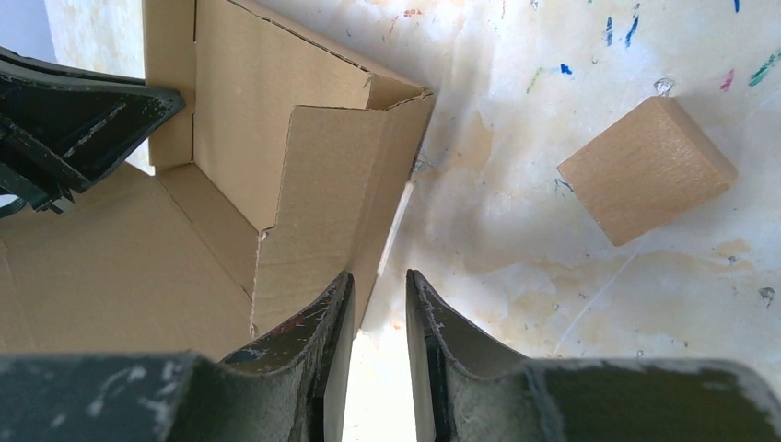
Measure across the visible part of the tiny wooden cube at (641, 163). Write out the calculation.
Real span ~ 2.3 cm
Edges: (612, 124), (679, 213)
Span in the image = sqrt((679 - 612)**2 + (213 - 124)**2) = 111 px
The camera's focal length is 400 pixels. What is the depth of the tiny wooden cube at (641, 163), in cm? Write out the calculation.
Distance = focal length * real span / span in the image = 400 * 2.3 / 111 = 8.3 cm
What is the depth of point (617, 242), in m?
0.092
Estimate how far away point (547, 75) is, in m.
0.119
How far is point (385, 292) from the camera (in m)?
0.189
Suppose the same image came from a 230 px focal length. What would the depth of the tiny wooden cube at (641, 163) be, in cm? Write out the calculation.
Distance = focal length * real span / span in the image = 230 * 2.3 / 111 = 4.8 cm
